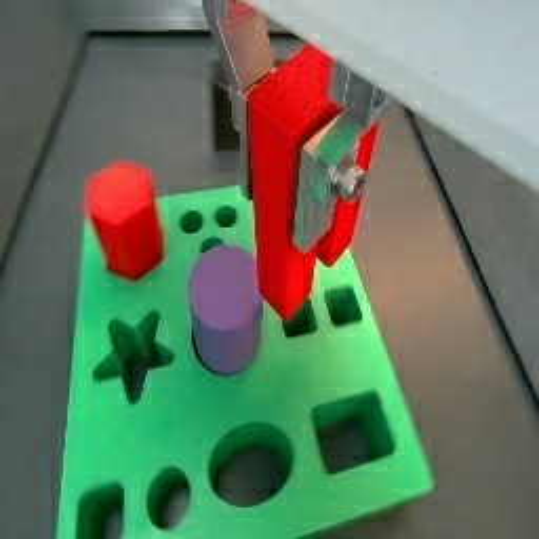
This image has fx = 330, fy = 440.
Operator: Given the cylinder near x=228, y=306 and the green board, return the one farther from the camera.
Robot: The green board.
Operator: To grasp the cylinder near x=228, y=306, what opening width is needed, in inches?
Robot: 1.7 inches.
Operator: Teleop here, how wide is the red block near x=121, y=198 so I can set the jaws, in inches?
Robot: 1.7 inches.
